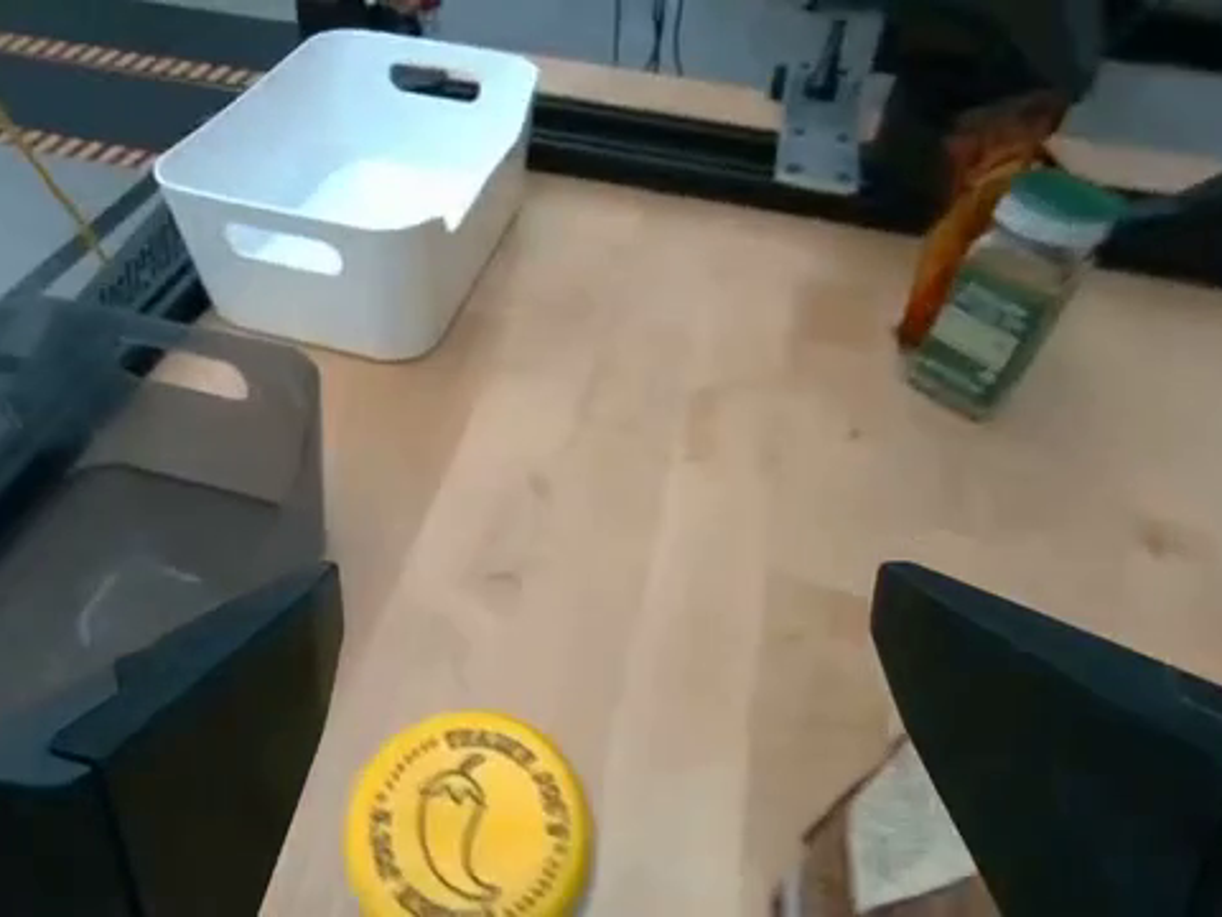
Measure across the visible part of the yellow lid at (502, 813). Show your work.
True span ≈ 4.7 cm
Edge pixels: (347, 813), (589, 813)
Span in pixels = 589 - 347 = 242 px
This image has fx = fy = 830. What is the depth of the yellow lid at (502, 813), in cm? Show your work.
Depth = focal length * true span / span in pixels = 830 * 4.7 / 242 = 16.1 cm
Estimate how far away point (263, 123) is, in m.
0.433
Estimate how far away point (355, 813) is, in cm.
15.9
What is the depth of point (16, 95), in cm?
233.6
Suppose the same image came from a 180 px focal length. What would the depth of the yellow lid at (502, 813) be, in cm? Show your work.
Depth = focal length * true span / span in pixels = 180 * 4.7 / 242 = 3.5 cm
